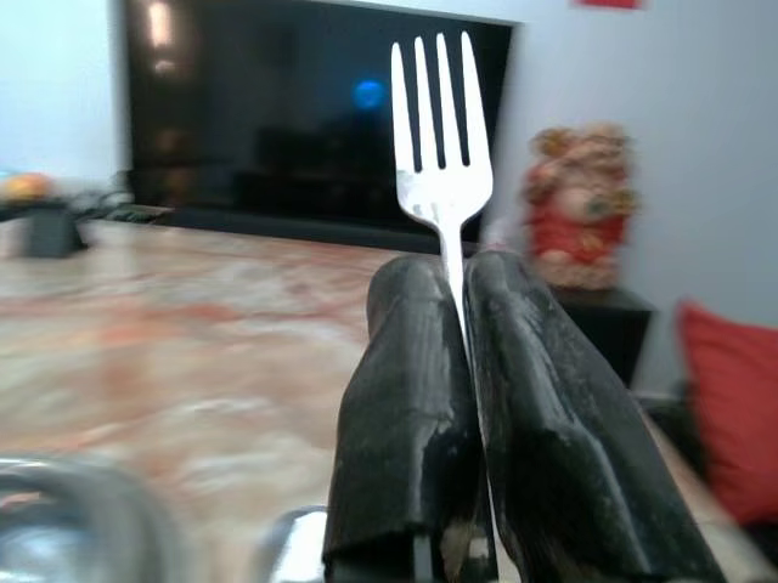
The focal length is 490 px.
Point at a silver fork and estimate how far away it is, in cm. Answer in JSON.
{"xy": [439, 197], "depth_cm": 11.6}
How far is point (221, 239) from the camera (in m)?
0.881
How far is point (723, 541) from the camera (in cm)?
29.5
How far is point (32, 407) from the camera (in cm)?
35.0
